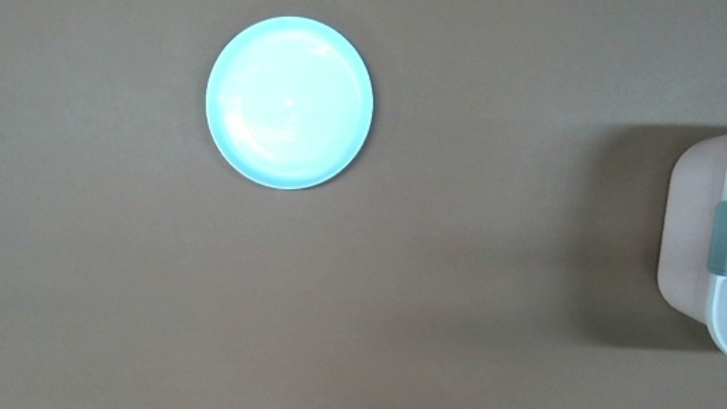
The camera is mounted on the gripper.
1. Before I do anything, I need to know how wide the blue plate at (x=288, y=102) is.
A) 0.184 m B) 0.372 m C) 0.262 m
A) 0.184 m
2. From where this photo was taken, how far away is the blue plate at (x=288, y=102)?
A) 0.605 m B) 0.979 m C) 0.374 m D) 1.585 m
A) 0.605 m
